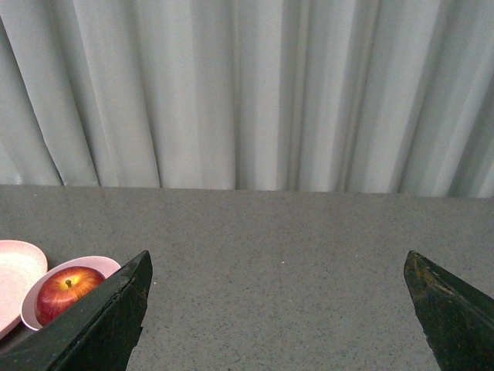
The alignment correction needed for the apple near [65, 292] in the end effector's frame is 22.5 cm to the left and 21.9 cm down.
The approach depth from the fingertips to the apple near [65, 292] is about 17.6 cm.
